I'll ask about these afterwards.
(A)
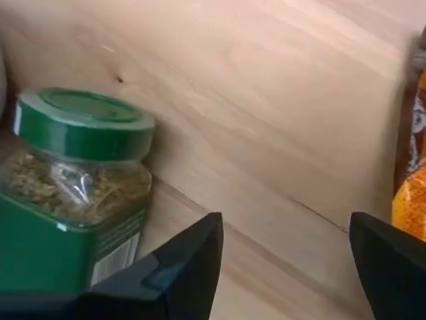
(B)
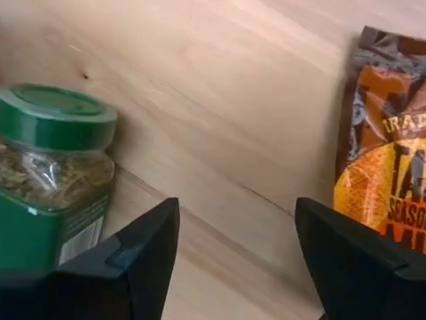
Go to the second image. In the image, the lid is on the left.
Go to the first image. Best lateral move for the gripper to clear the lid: right.
